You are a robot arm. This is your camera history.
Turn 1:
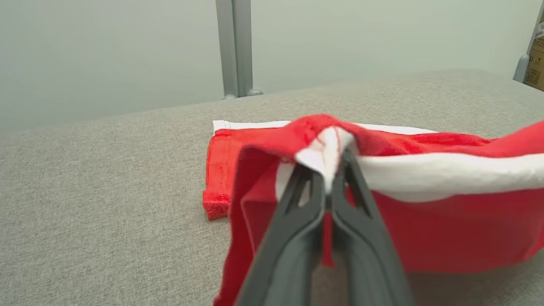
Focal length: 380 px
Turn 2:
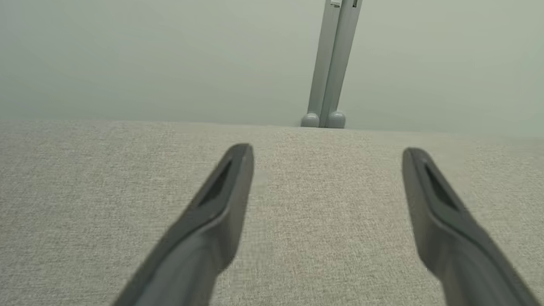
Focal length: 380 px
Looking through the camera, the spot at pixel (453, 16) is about 72.6 centimeters away.
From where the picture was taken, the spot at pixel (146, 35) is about 60.5 centimeters away.
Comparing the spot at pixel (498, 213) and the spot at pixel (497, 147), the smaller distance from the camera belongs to the spot at pixel (498, 213).
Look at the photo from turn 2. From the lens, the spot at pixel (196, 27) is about 61.9 centimeters away.
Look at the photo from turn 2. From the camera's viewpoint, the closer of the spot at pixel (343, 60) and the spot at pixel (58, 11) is the spot at pixel (58, 11).
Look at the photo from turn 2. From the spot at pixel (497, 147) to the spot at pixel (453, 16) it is 36.3 centimeters.
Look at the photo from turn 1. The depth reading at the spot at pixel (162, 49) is 71.5 centimeters.
